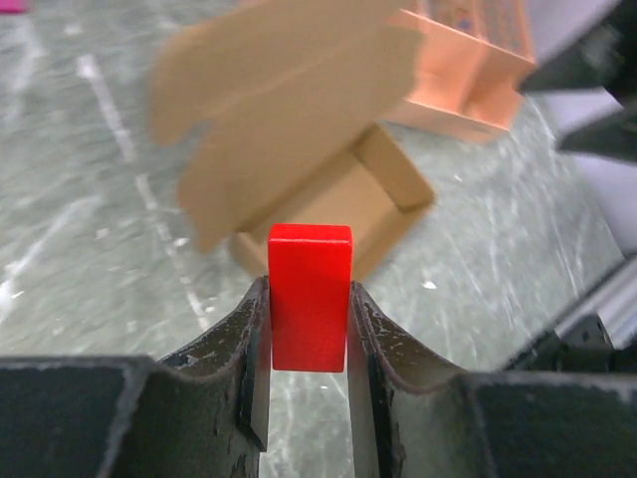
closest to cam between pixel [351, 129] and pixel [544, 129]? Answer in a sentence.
Of pixel [351, 129] and pixel [544, 129], the lower depth value goes to pixel [351, 129].

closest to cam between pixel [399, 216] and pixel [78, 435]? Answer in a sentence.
Of pixel [399, 216] and pixel [78, 435], the lower depth value goes to pixel [78, 435].

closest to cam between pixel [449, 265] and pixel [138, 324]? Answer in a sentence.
Of pixel [449, 265] and pixel [138, 324], the lower depth value goes to pixel [138, 324].

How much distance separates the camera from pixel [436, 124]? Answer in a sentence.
Looking through the camera, pixel [436, 124] is about 0.459 m away.

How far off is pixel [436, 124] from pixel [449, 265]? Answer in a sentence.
Pixel [449, 265] and pixel [436, 124] sit about 0.166 m from each other.

